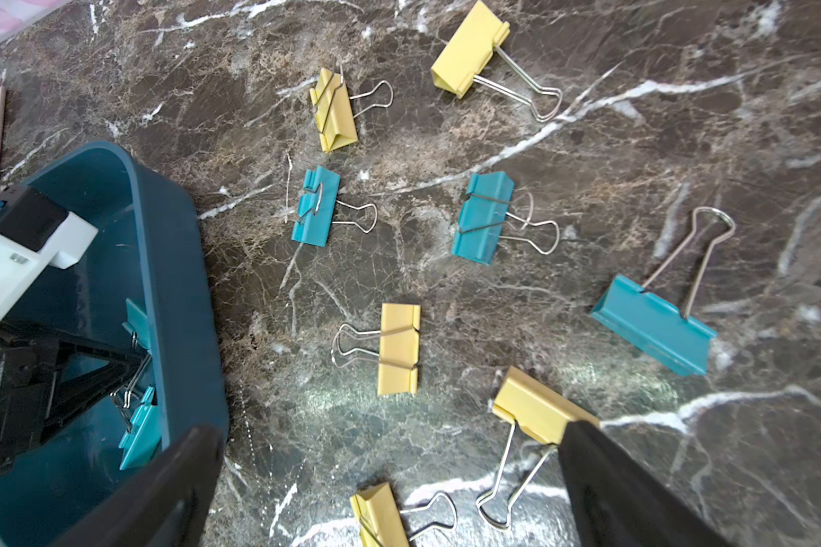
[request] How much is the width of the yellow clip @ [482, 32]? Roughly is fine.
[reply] 3 centimetres
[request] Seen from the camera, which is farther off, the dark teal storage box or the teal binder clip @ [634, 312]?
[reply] the dark teal storage box
